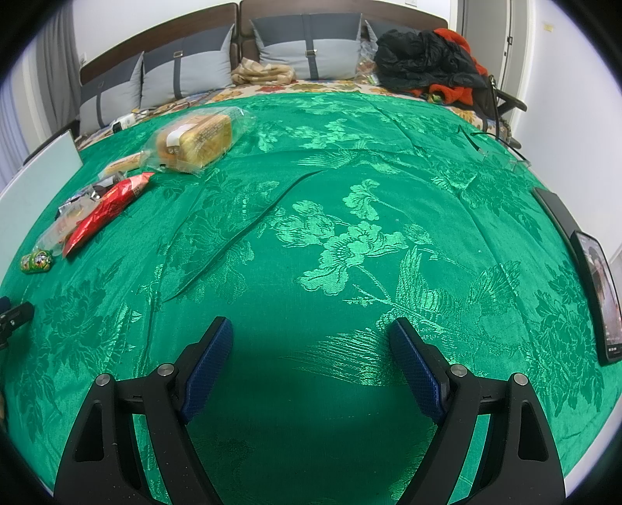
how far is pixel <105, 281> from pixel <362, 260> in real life 18.7 cm
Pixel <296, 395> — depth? 9.6 cm
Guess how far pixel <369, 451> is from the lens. 7.7 cm
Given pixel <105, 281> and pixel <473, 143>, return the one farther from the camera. pixel <473, 143>
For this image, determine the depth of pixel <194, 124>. 19.8 cm
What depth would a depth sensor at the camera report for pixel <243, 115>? 23.8 cm
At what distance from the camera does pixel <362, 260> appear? 14.3 cm
